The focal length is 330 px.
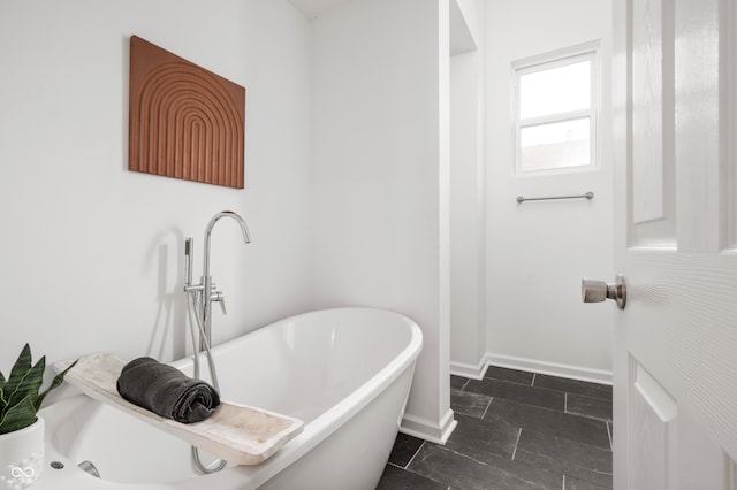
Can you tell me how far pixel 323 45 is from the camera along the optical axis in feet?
7.31

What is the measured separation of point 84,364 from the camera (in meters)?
1.09

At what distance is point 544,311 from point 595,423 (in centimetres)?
91

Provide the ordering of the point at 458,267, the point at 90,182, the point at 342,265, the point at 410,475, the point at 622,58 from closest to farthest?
the point at 622,58, the point at 90,182, the point at 410,475, the point at 342,265, the point at 458,267

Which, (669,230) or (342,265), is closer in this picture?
(669,230)

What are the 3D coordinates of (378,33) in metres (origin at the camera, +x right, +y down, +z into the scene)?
(0.06, -1.27, 2.01)

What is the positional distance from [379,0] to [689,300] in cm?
224

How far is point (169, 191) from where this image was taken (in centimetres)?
144

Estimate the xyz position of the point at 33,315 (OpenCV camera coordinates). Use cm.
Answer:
(-105, 22, 105)

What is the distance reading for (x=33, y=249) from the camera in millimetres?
1049

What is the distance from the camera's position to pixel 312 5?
2125mm

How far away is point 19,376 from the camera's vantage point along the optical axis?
2.43 feet

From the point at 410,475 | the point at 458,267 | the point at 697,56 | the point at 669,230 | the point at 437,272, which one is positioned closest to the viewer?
the point at 697,56

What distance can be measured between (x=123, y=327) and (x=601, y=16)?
3431 mm

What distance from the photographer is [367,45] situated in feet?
6.72

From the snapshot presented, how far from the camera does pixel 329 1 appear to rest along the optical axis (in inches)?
82.5

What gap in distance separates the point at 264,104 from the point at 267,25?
458 mm

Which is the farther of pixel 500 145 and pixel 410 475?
pixel 500 145

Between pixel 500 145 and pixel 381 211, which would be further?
pixel 500 145

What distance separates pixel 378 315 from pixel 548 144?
2.01 m

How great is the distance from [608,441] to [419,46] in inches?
90.9

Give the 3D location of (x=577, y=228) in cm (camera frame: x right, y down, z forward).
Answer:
(157, -13, 251)

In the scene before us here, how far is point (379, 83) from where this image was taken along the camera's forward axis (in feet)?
6.58
